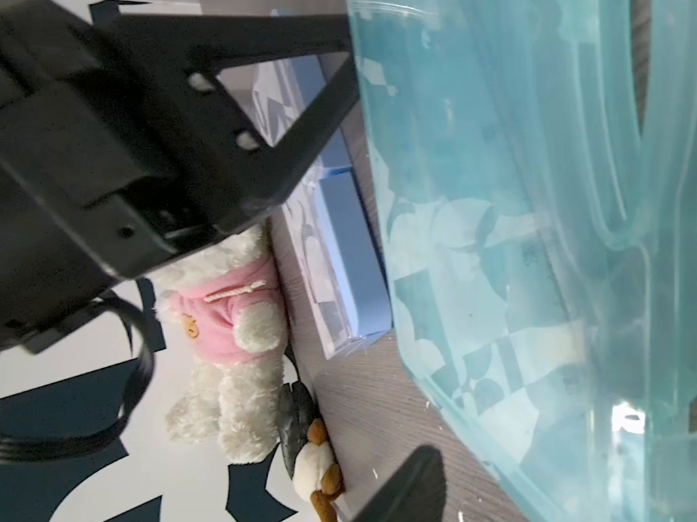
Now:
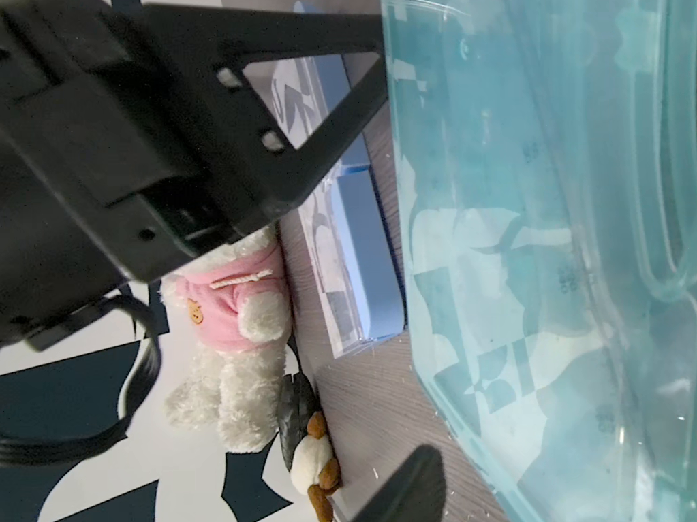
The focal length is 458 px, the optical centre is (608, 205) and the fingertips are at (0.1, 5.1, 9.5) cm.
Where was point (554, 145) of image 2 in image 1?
[510, 126]
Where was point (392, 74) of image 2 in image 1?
[362, 73]
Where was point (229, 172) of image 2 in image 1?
[206, 173]
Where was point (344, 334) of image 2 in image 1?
[334, 334]
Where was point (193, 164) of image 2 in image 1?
[170, 166]
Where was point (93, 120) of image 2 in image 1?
[67, 126]
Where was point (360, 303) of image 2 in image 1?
[347, 302]
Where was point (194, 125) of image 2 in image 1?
[169, 129]
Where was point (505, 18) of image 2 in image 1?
[458, 7]
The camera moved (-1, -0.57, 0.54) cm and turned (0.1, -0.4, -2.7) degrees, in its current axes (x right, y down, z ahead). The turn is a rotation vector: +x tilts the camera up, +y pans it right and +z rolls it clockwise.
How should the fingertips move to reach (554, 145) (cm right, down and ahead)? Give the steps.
Match in image 1: (510, 126)
Lens distortion: small
Without the rotation = (510, 126) rotated by (-0.1, 0.4, 2.7) degrees = (517, 122)
Disparity in x = 517 − 554 = -37 px
Pixels from centre = 517 − 608 = -91 px
Depth = (focal length × move right − pixels from centre × move ahead) / disparity = (458 × (-1) − (-91) × 0.54) / (-37) = (-458 − (-49.14)) / (-37) = -408.86 / (-37) = 11.1 cm
Right of the camera = (x − centre x) × depth / focal length = (554 − 608) × 11.1 / 458 = -1.3 cm
Down from the camera = (y − centre y) × depth / focal length = (145 − 205) × 11.1 / 458 = -1.5 cm
Offset = (right, down, depth) − fingertips = (-1.3, -1.5, 11.1) − (0.1, 5.1, 9.5) = (-1.4, -6.6, 1.6) cm
If I closed now, would that point be between the fingertips? no
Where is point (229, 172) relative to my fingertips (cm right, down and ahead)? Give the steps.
Match in image 1: (206, 173)
Lens distortion: small
Without the rotation = (206, 173) rotated by (-0.1, 0.4, 2.7) degrees = (214, 155)
Disparity in y = 155 − 172 = -17 px
Pixels from centre = 155 − 205 = -50 px
Depth = (focal length × move down − pixels from centre × move ahead) / disparity = (458 × (-0.57) − (-50) × 0.54) / (-17) = (-261.06 − (-27)) / (-17) = -234.06 / (-17) = 13.8 cm
Right of the camera = (x − centre x) × depth / focal length = (229 − 608) × 13.8 / 458 = -11.4 cm
Down from the camera = (y − centre y) × depth / focal length = (172 − 205) × 13.8 / 458 = -1.0 cm
Offset = (right, down, depth) − fingertips = (-11.4, -1.0, 13.8) − (0.1, 5.1, 9.5) = (-11.5, -6.1, 4.3) cm
If I closed now, would that point be between the fingertips? no
